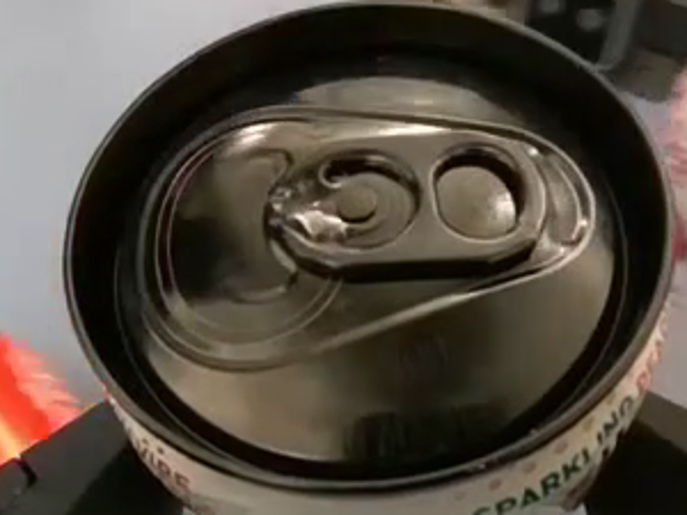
> Need depth of the spot at [466, 214] from the camera.
2.9 inches.
> What's the depth of the spot at [330, 179] in this frame?
3.0 inches.
> What is the depth value of the spot at [610, 362]?
2.7 inches.
> How much distance separates the camera from the spot at [468, 62]?
3.3 inches.
